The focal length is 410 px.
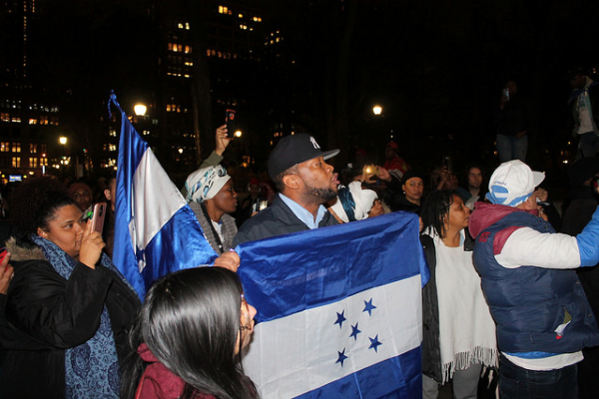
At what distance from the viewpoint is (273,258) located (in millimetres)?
2613

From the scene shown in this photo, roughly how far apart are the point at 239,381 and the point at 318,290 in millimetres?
1300

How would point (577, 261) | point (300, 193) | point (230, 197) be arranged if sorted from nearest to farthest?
point (577, 261), point (300, 193), point (230, 197)

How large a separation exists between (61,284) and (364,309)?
203cm

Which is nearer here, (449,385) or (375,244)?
(375,244)

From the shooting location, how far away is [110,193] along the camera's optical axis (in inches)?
234

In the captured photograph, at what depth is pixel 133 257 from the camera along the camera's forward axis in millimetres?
2750

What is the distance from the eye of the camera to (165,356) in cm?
146

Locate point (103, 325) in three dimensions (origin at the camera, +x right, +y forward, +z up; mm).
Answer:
(-1257, 2637, -809)

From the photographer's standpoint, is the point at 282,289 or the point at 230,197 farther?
the point at 230,197

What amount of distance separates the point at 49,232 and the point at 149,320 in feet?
6.55

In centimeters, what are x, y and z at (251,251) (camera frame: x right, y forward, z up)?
(-30, 251, -32)

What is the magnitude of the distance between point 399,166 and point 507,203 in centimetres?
617

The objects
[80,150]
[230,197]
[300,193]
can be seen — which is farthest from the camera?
[80,150]

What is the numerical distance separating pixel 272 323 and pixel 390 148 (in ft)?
25.4

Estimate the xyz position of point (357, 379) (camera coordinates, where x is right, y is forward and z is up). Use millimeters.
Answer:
(413, 2908, -1273)

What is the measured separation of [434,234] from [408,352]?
1381 mm

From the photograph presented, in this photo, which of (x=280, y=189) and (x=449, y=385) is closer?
(x=280, y=189)

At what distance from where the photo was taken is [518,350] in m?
2.85

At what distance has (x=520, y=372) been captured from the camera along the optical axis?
2.90m

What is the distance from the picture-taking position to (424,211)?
4293 mm

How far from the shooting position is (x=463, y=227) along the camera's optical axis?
414 cm

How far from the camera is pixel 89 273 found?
7.68ft
